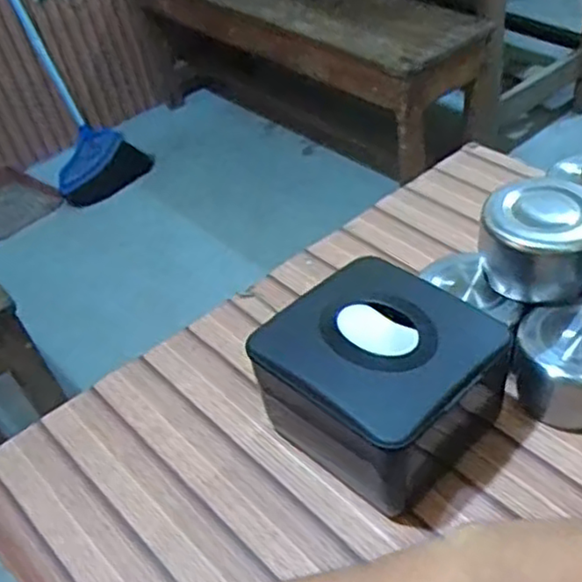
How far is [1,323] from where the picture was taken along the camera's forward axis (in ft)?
3.688

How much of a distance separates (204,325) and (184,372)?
0.176ft

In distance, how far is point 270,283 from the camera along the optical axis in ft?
1.983

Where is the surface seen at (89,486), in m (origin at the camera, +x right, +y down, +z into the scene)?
(-0.134, 0.132, 0.468)

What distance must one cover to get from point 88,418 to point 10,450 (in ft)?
0.179

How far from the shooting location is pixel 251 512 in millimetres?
429

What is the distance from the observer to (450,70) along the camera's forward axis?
1.704 metres

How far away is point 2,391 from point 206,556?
0.875 m

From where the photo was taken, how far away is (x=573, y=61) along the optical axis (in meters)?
2.126

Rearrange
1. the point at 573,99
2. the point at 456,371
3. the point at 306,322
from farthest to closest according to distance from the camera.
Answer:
1. the point at 573,99
2. the point at 306,322
3. the point at 456,371

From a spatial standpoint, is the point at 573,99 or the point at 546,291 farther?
the point at 573,99

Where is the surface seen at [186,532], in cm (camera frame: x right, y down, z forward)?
(-6.4, 14.9, 42.2)

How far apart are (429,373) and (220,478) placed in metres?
0.164

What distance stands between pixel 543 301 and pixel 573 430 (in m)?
0.090

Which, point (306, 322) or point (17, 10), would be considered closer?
point (306, 322)

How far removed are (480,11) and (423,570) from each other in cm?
167.8

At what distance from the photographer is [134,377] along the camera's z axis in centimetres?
52.7

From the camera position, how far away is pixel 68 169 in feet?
7.114

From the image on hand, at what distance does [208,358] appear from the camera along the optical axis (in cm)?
52.4

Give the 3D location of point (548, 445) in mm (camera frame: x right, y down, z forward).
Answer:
(168, 101, 429)

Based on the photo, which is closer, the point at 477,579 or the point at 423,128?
the point at 477,579

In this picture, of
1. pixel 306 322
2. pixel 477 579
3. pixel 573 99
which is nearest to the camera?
pixel 477 579

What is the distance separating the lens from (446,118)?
1.774 metres
